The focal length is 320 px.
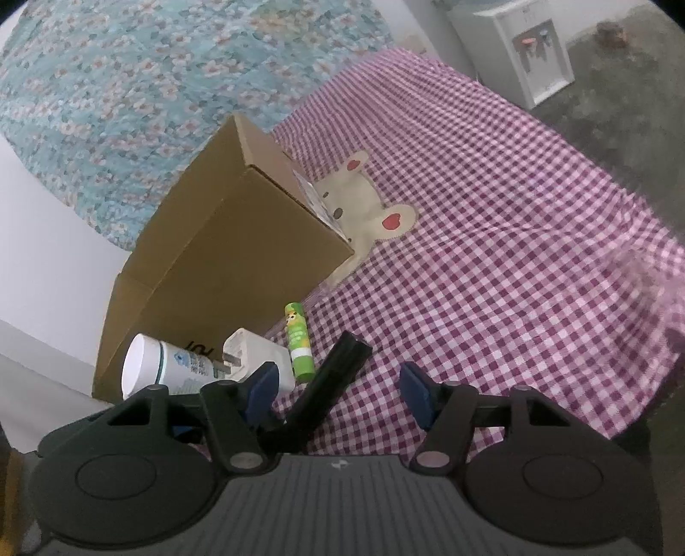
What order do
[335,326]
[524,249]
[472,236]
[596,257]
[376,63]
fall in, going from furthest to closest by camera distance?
[376,63] > [335,326] > [472,236] > [524,249] > [596,257]

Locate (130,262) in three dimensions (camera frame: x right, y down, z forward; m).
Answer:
(-0.298, -0.038, 0.385)

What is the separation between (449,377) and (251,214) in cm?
15.2

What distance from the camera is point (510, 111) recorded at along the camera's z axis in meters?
0.201

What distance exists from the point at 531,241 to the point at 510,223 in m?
0.020

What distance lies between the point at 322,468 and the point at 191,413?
0.045 m

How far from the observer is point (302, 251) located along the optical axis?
0.748 feet

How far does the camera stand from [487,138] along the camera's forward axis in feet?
0.683

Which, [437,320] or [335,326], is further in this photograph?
[335,326]

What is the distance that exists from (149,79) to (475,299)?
100.3 centimetres

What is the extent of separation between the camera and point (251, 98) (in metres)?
0.793

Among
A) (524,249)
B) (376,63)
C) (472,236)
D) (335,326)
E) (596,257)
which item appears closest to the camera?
(596,257)

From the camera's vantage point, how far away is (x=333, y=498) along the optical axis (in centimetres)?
4.5

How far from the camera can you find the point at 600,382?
103 mm

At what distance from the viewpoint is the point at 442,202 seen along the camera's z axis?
0.698 ft

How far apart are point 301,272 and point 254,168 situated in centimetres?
9.1

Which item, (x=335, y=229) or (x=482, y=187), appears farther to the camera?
(x=335, y=229)

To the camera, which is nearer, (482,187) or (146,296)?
(482,187)

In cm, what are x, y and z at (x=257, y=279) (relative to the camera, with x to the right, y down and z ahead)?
(-6.0, -0.7, 23.0)

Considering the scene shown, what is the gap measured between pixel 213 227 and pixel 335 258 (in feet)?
0.314

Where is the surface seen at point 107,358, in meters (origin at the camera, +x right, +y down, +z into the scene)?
(-0.270, 0.080, 0.295)

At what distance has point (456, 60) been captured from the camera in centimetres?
79.4

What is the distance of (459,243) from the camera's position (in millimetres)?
185
